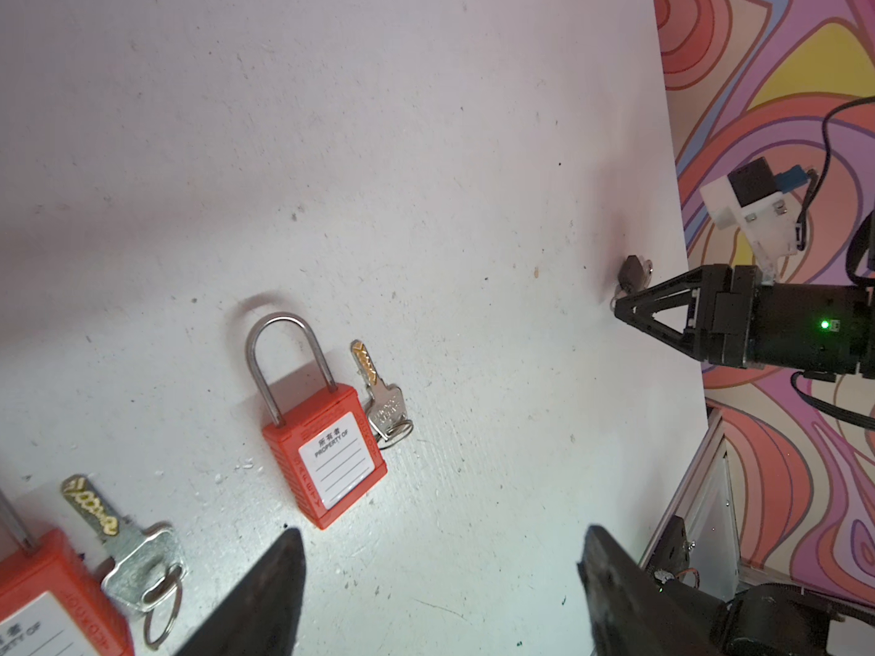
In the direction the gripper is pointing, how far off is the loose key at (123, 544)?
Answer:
3.7 cm
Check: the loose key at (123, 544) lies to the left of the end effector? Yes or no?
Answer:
yes
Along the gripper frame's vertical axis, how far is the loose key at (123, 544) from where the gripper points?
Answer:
down 4.5 cm
